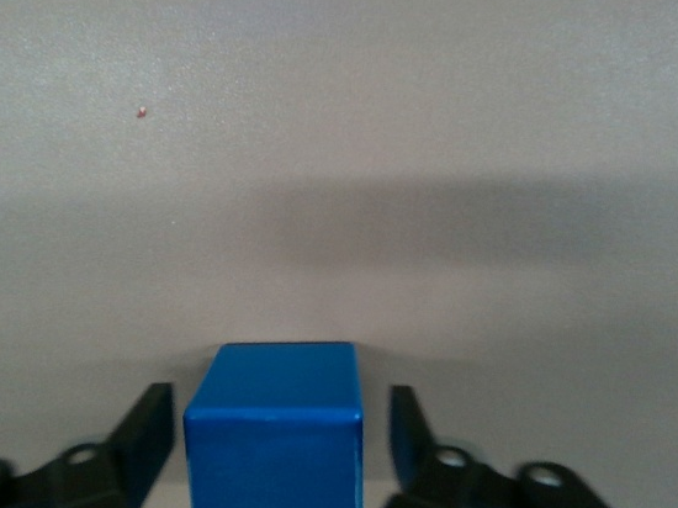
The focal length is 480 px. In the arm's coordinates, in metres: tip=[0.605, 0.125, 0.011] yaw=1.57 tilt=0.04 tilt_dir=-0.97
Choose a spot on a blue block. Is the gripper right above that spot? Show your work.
Blue block: at (275, 433)
Spot straight below the gripper: (286, 406)
Error right in the picture ≈ 0.000 m
Error up in the picture ≈ 0.008 m, ignoring height (the point only appears below the landing spot because of the viewpoint)
Picture right, in the arm's axes = (cos(yaw), sin(yaw)) = (cos(1.57), sin(1.57)) = (0.001, 1.000)
Picture up, in the arm's axes = (-sin(yaw), cos(yaw)) = (-1.000, 0.001)
Move = error right × picture right + error up × picture up = 0.000 × (0.001, 1.000) + 0.008 × (-1.000, 0.001) = (-0.008, 0.000) m
New position = tip + move = (0.605, 0.125) + (-0.008, 0.000) = (0.597, 0.125) m
Distance to move = √((-0.008)² + 0.000²) = 0.008 m
Lined up (within 0.02 m)? 0.008 < 0.02, so yes
